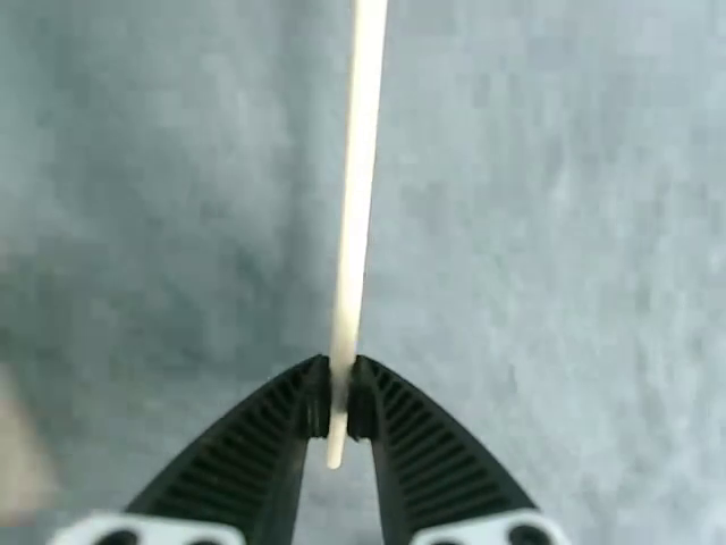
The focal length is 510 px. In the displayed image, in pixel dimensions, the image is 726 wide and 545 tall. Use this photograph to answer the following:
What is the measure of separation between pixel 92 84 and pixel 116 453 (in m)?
0.107

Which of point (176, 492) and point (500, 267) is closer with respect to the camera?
point (176, 492)

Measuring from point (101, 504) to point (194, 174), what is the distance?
11.1 cm

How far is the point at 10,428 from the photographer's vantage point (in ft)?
0.510

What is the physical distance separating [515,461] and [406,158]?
89 mm

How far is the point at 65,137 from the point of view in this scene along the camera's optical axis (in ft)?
0.442

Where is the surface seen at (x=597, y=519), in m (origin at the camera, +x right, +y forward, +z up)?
(0.063, 0.148, -0.071)

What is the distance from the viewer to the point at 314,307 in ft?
0.462

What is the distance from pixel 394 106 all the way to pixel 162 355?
9.5 centimetres

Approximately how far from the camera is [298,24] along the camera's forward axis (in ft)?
0.400

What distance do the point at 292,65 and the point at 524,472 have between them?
0.126m

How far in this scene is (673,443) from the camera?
14.0cm

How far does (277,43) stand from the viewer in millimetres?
123

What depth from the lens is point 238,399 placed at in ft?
0.490

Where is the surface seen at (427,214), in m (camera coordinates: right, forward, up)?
(0.013, 0.131, 0.015)

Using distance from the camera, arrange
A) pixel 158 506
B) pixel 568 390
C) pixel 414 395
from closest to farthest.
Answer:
pixel 158 506, pixel 414 395, pixel 568 390

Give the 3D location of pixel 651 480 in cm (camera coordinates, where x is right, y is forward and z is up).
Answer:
(7.6, 14.2, -5.8)

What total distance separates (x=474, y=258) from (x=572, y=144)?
0.118 feet

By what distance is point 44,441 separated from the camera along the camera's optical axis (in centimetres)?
15.9

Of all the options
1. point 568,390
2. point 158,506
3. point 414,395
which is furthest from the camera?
point 568,390

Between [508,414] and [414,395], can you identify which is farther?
[508,414]

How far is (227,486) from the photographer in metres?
0.084
